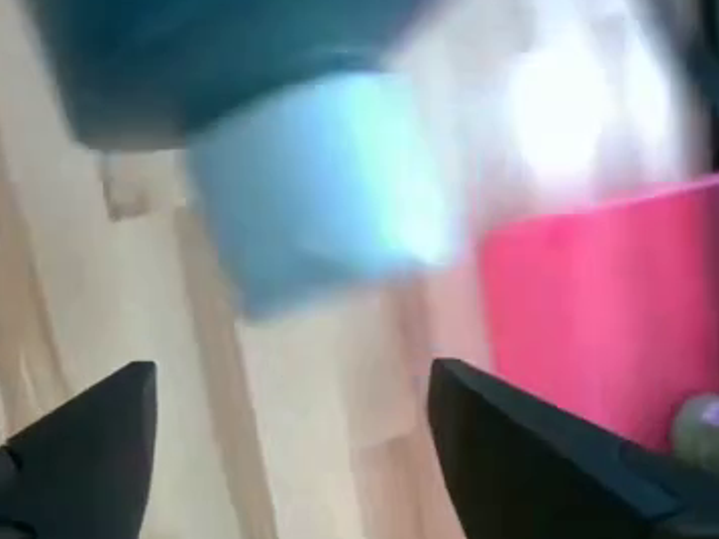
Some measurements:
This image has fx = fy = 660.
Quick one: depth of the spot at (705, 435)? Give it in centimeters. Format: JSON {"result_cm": 40.1}
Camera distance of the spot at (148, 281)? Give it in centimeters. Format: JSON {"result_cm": 25.9}
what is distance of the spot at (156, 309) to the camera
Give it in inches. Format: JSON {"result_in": 10.3}
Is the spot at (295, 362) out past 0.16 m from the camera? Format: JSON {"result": true}
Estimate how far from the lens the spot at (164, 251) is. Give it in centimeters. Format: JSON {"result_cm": 26.2}
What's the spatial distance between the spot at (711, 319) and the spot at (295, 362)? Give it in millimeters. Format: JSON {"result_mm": 277}
